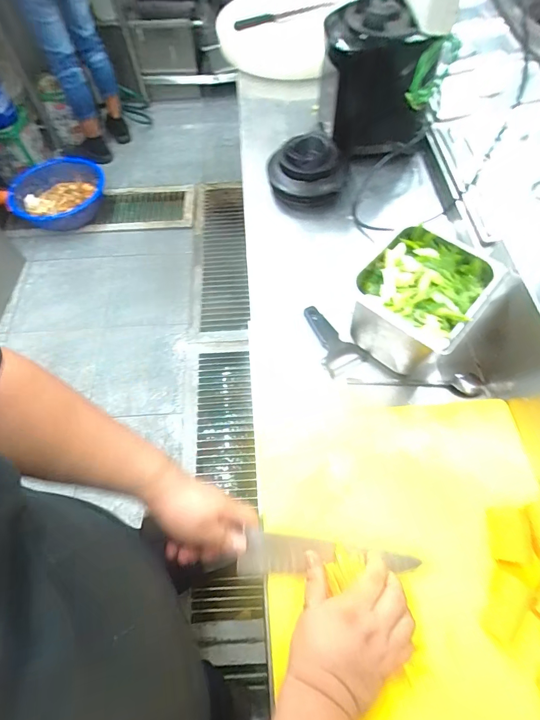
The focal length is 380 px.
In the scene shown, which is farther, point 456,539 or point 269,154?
point 269,154

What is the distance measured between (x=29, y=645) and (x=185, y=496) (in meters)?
0.220

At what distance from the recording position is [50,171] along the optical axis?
215.1cm

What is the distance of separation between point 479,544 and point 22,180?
2.586 m

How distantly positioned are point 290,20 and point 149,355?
1.272 meters

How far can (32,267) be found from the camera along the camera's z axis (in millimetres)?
1858

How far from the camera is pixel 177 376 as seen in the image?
1.536 meters

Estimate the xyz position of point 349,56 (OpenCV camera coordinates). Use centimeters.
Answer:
(15.1, -57.3, 71.4)

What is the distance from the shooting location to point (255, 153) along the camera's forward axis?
2.835 ft

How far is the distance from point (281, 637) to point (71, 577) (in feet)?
0.849

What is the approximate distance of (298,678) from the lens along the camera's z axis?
35.3cm

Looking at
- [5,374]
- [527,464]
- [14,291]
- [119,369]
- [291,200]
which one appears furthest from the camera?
[14,291]

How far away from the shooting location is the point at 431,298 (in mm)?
488

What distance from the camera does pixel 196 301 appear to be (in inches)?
67.92

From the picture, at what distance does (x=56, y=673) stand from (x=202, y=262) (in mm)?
1798

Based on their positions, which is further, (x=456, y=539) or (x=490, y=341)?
(x=490, y=341)

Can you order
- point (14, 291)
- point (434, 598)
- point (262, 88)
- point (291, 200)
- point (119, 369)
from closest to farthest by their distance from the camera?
point (434, 598), point (291, 200), point (262, 88), point (119, 369), point (14, 291)

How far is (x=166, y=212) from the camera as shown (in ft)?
6.692

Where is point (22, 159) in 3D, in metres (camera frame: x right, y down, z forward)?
(-1.434, -1.157, 2.190)

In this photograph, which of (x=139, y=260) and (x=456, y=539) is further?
(x=139, y=260)

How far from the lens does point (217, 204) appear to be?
216.8 cm

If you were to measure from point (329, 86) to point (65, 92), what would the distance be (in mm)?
2164

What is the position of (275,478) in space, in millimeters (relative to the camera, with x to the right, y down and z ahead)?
(7, 153, 490)
